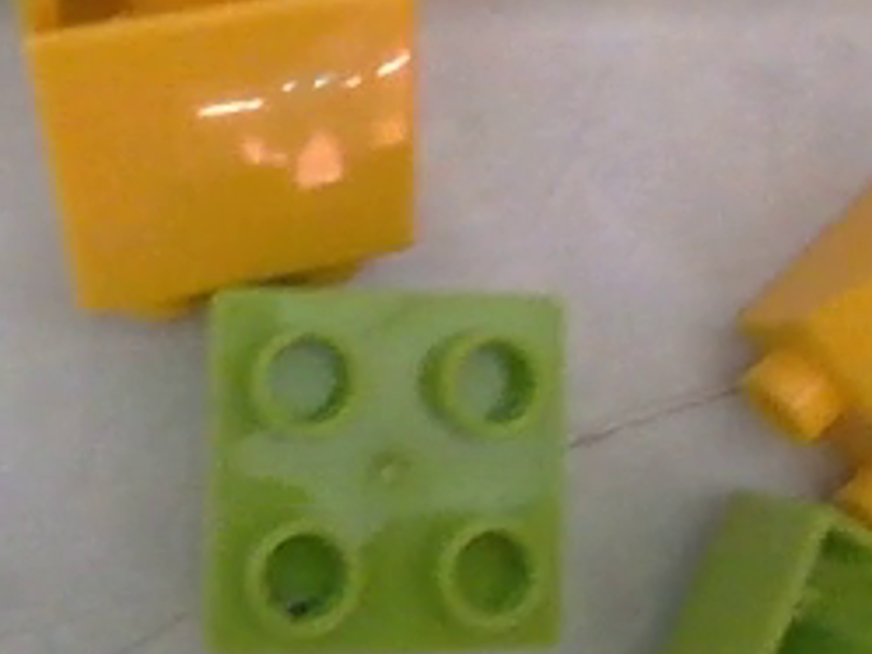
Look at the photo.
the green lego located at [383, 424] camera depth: 11.6 cm
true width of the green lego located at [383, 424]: 3.0 cm
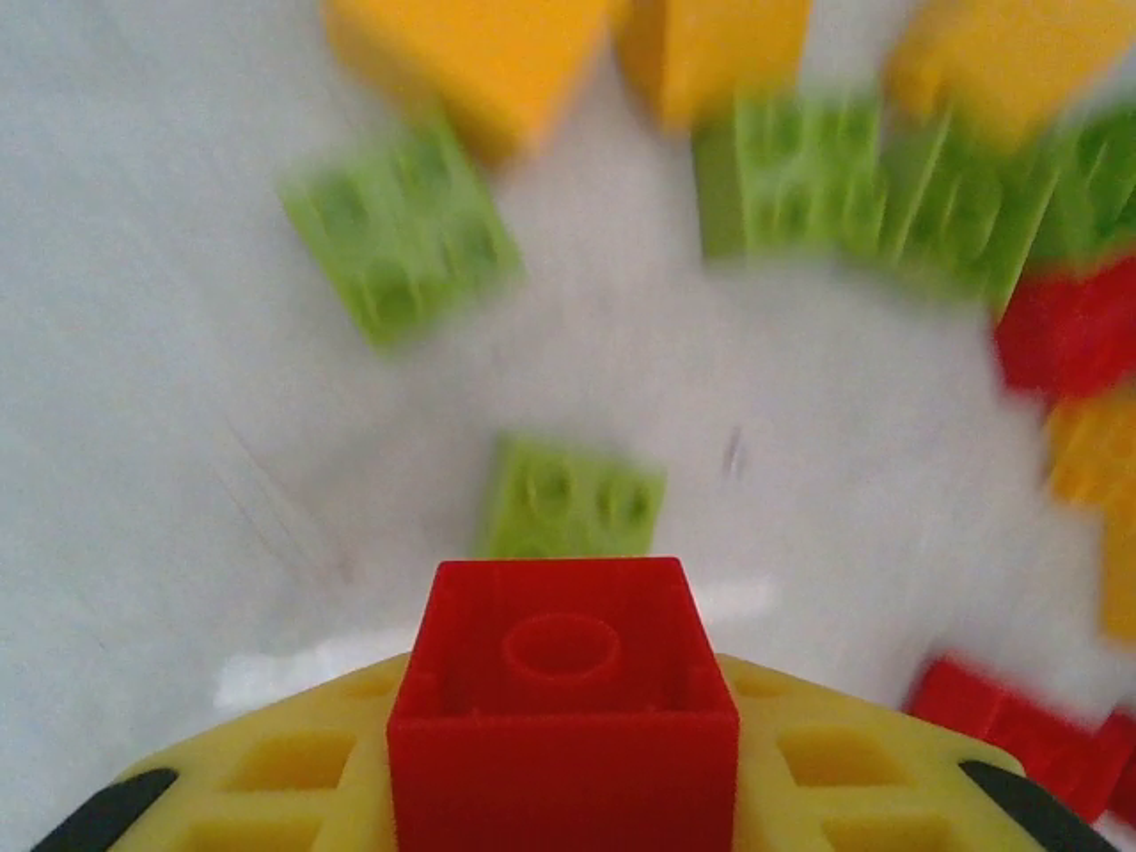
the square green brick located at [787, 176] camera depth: 13.5 cm
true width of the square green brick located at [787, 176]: 3.7 cm
